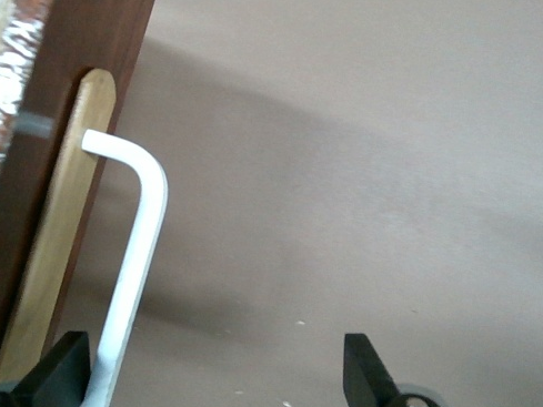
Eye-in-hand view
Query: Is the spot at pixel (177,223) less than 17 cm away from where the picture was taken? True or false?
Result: False
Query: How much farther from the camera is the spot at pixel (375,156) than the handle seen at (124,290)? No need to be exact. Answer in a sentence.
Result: It's 15 cm farther away.
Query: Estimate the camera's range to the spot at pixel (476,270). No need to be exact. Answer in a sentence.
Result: I'd say 30 cm.
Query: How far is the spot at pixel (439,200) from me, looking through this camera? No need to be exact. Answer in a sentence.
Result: Its depth is about 30 cm.
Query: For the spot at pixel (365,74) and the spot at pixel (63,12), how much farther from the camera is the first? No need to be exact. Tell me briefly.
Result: Just about 18 cm.
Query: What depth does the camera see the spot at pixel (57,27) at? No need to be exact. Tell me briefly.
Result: Somewhere near 12 cm.
